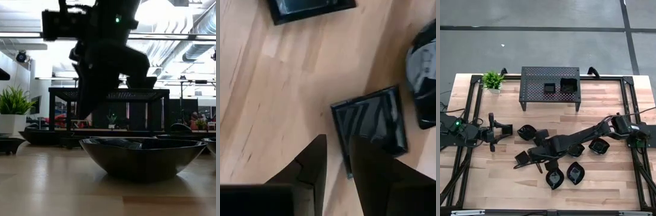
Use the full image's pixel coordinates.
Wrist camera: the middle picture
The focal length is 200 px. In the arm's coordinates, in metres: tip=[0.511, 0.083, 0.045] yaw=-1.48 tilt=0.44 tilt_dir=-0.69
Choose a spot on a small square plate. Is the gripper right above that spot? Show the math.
Small square plate: at (372, 120)
Where the gripper would land: (316, 129)
Gap right in the image ≈ 0.048 m
Gap up in the image ≈ 0.007 m
Image right, in the arm's axes = (cos(yaw), sin(yaw)) = (cos(-1.48), sin(-1.48)) = (0.091, -0.996)
Image up, in the arm's axes = (-sin(yaw), cos(yaw)) = (0.996, 0.091)
Move = gap right × image right + gap up × image up = 0.048 × (0.091, -0.996) + 0.007 × (0.996, 0.091) = (0.011, -0.047) m
Goal = tip + move = (0.511, 0.083) + (0.011, -0.047) = (0.522, 0.036) m
Length of the move = √(0.011² + (-0.047)²) = 0.048 m
Lined up (within 0.02 m)? 0.048 ≥ 0.02, so no
